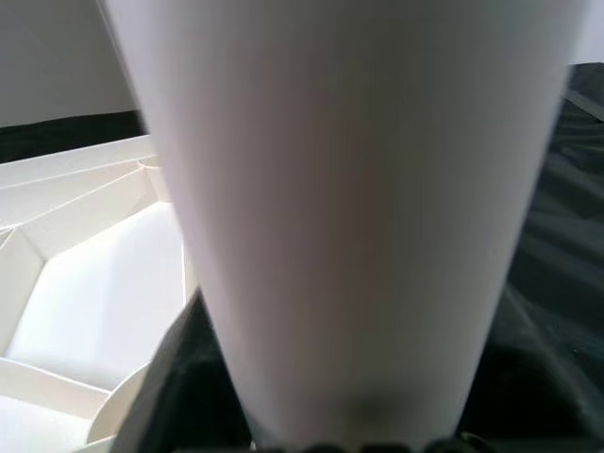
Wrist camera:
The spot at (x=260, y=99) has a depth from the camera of 0.040 m.
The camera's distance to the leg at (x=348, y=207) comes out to 0.045 m.
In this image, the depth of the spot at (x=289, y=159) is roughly 0.043 m.
